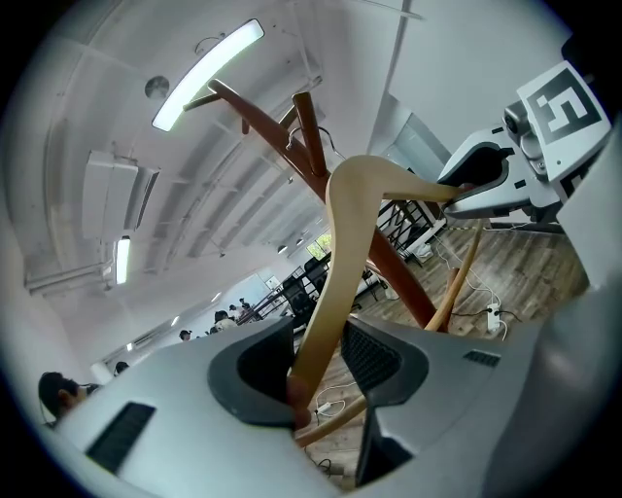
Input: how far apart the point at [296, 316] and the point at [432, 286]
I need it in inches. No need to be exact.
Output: 88 in
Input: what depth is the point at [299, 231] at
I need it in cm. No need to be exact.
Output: 510 cm
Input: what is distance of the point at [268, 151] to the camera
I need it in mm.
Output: 2816 mm
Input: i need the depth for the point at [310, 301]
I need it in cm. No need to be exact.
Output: 264 cm
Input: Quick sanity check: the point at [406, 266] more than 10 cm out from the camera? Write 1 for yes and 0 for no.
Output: 1
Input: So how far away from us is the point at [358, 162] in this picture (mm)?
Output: 113 mm
